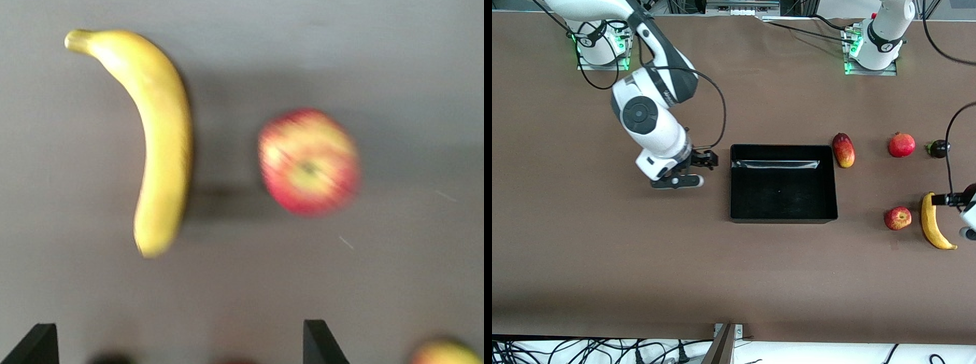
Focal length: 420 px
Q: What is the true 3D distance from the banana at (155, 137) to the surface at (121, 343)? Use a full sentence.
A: The straight-line distance between the banana at (155, 137) and the surface at (121, 343) is 23.6 cm.
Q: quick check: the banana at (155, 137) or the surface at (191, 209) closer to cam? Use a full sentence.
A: For the banana at (155, 137) versus the surface at (191, 209), closer to the camera is the banana at (155, 137).
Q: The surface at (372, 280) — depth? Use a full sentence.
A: In camera coordinates, the surface at (372, 280) has a depth of 38.6 cm.
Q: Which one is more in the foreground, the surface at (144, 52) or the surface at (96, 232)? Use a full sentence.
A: The surface at (144, 52) and the surface at (96, 232) differ in depth, and the closer of them is the surface at (144, 52).
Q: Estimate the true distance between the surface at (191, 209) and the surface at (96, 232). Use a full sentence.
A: Measured point to point, the surface at (191, 209) and the surface at (96, 232) are 9.3 cm apart.
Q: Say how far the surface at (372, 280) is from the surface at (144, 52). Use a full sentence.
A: Going straight from the surface at (372, 280) to the surface at (144, 52) covers 27.7 cm.
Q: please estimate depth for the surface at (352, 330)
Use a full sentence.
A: Relative to the camera, the surface at (352, 330) sits at a depth of 40.6 cm.
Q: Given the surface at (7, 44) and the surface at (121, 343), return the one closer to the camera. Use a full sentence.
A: Depth-wise, of the surface at (7, 44) and the surface at (121, 343), the nearer is the surface at (7, 44).
